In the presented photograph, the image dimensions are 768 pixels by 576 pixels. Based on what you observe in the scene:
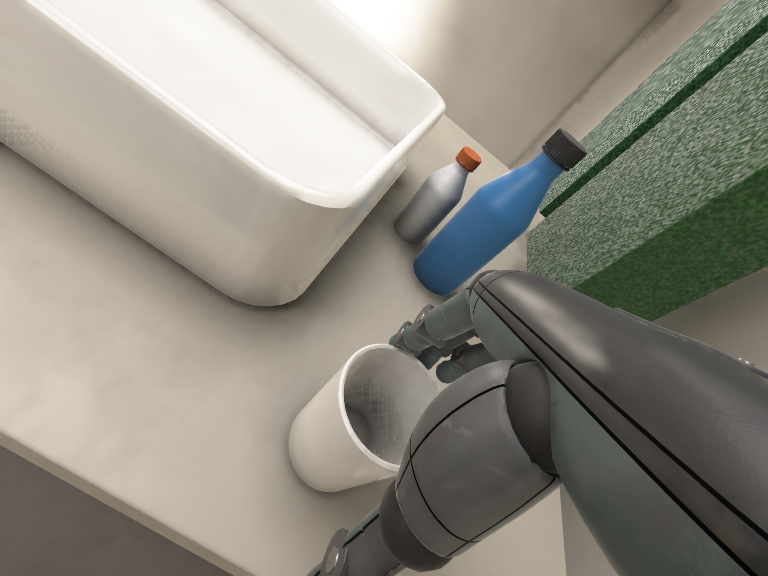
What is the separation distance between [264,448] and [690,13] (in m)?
1.960

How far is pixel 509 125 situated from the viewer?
6.589 ft

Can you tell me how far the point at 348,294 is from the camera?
0.358 meters

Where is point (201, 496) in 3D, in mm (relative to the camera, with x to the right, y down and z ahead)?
(-109, 125, 201)

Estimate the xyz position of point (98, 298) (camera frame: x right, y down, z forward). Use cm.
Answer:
(-19.7, 0.7, 23.2)

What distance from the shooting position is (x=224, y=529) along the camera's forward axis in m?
0.198

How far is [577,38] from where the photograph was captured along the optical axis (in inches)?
66.63

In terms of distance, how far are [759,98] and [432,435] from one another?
0.472 m

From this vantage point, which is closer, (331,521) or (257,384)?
(331,521)

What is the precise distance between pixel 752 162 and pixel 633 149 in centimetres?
20.3

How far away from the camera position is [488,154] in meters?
0.954

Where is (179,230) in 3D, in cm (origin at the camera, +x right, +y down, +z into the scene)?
(-15.2, -4.3, 25.0)

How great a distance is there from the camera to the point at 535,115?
193.8 centimetres

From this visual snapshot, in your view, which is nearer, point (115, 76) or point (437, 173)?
point (115, 76)

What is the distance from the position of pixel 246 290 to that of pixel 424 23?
2173 millimetres

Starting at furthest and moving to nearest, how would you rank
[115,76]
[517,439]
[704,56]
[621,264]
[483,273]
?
[704,56] → [621,264] → [115,76] → [483,273] → [517,439]

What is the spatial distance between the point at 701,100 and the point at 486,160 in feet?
1.750

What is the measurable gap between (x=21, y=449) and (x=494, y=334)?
10.18 inches

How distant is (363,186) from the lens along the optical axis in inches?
9.70

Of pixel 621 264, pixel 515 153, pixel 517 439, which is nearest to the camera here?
pixel 517 439

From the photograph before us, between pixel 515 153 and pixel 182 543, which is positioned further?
pixel 515 153

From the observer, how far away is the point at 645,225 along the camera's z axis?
347 millimetres

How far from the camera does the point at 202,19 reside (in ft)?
1.626
